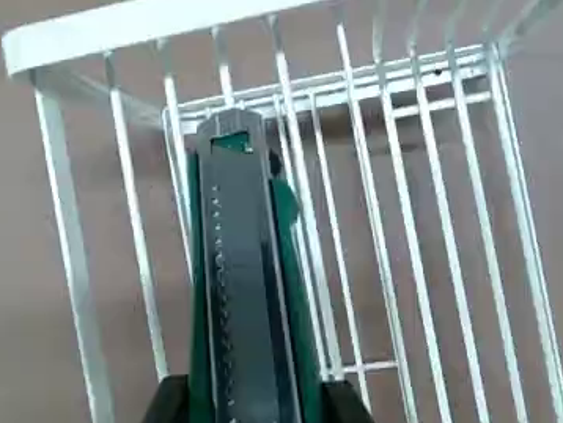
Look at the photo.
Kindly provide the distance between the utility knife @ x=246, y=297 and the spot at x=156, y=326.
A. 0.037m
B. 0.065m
B
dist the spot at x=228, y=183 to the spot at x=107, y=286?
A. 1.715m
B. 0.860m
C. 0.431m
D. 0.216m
D
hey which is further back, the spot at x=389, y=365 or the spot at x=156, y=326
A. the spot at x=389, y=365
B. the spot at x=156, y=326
A
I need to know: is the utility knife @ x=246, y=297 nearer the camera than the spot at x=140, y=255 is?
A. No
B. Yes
B
